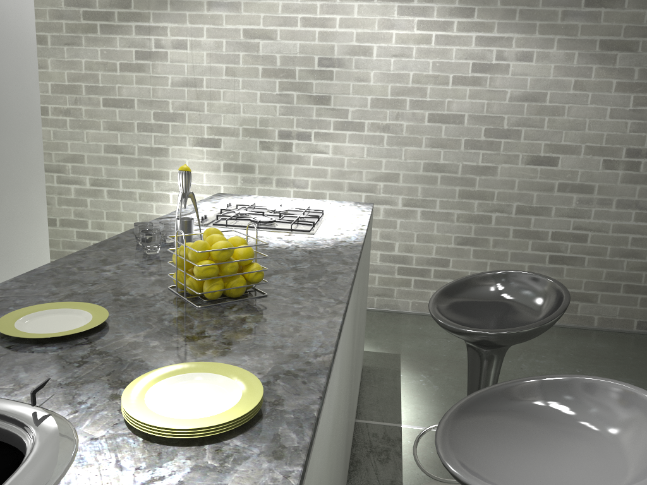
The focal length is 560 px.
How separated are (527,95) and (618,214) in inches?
41.7

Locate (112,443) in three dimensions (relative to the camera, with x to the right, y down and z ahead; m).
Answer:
(-0.30, 0.28, 0.79)

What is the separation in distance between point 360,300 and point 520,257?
88.2 inches

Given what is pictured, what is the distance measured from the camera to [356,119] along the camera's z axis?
13.2 feet

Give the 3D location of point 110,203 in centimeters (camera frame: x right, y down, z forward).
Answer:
(-168, -31, 440)

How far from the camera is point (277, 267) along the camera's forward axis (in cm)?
173

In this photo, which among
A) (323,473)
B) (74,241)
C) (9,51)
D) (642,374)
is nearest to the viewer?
(323,473)

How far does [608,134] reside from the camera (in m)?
3.84

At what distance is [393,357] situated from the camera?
348 cm

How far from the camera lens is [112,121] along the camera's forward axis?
426 cm

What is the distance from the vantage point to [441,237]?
163 inches

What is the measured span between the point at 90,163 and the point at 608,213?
12.7 ft

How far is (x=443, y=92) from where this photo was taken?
3.92 m

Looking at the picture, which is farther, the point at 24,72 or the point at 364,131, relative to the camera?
the point at 364,131

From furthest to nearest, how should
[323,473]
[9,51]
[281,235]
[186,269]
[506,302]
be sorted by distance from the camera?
[9,51] → [281,235] → [506,302] → [186,269] → [323,473]

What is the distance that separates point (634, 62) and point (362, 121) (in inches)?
72.2

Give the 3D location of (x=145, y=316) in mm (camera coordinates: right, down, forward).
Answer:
(-406, 167, 1274)

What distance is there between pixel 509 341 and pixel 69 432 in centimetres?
132

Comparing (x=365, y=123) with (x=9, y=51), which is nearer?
(x=9, y=51)

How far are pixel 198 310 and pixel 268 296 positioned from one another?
0.65 feet

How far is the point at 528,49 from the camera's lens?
379 cm

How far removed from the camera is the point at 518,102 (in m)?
3.87

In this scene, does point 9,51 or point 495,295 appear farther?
point 9,51
